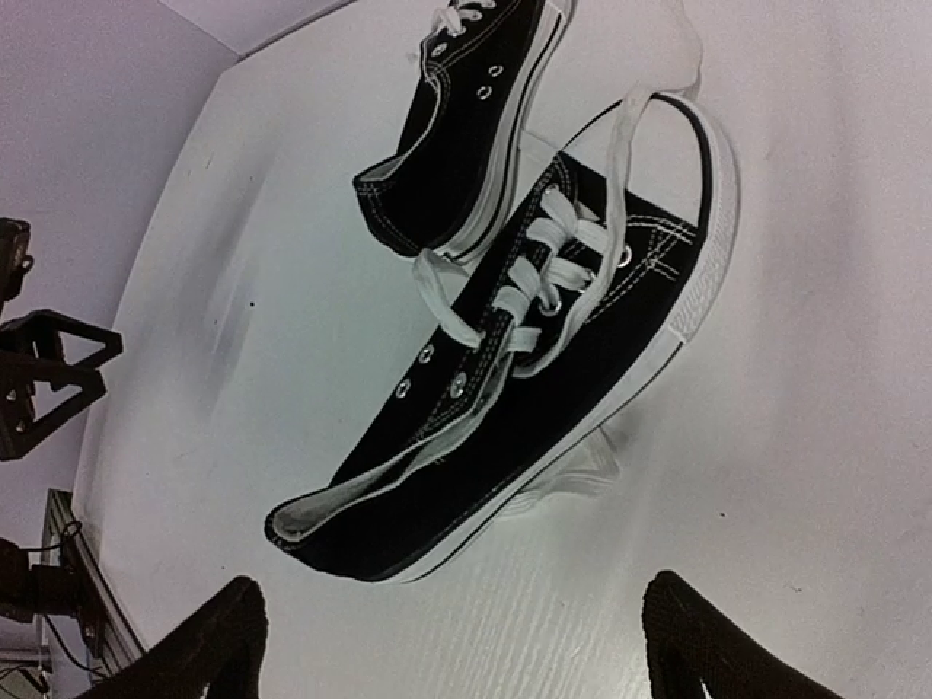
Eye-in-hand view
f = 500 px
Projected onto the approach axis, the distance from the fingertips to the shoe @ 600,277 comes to 103 mm.
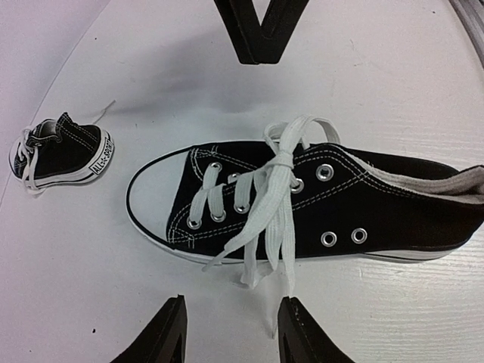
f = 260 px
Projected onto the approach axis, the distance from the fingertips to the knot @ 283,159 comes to 58 mm.
